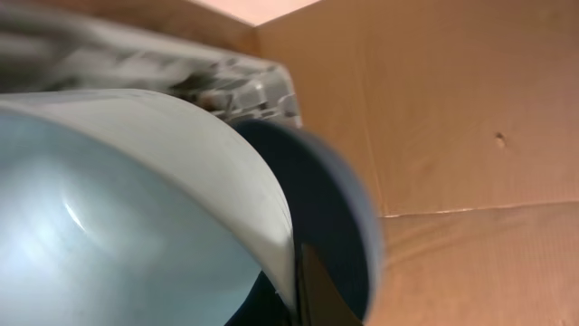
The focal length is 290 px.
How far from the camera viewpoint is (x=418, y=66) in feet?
1.54

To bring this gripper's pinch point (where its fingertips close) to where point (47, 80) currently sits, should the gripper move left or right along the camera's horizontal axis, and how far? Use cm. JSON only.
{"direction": "left", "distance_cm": 14.9}

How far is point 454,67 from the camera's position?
449 millimetres

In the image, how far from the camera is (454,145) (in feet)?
1.55

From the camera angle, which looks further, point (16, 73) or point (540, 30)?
point (540, 30)

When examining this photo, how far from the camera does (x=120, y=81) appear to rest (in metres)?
0.22

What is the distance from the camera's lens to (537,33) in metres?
0.40

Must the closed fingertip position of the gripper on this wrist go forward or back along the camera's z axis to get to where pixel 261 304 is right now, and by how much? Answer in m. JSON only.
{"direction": "back", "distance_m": 0.036}

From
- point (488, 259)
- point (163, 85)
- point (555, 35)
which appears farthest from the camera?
point (488, 259)

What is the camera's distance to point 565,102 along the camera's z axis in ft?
1.34

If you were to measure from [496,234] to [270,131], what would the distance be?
0.46 metres

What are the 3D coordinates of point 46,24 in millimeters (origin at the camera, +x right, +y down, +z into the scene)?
(-118, -67, 143)

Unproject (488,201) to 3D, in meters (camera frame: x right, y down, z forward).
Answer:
(0.327, 0.065, 0.473)

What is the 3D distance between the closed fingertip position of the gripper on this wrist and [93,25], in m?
0.16

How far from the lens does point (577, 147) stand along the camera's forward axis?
41.5cm

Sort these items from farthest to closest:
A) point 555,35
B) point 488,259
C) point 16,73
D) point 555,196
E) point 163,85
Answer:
point 488,259, point 555,196, point 555,35, point 163,85, point 16,73

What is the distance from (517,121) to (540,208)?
0.14 metres

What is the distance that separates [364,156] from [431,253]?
21.2 cm

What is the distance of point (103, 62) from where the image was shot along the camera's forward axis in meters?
0.19

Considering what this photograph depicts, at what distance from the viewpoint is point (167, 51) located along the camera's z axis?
0.20m

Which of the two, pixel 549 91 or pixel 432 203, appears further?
pixel 432 203

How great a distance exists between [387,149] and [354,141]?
6.0cm

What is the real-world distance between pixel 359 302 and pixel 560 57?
1.484ft

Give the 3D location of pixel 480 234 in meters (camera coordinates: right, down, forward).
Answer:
(0.325, 0.123, 0.488)

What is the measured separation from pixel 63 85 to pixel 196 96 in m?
0.16

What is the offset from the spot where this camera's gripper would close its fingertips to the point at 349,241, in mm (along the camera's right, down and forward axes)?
(42, 17, 98)

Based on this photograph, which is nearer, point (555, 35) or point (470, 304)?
point (555, 35)
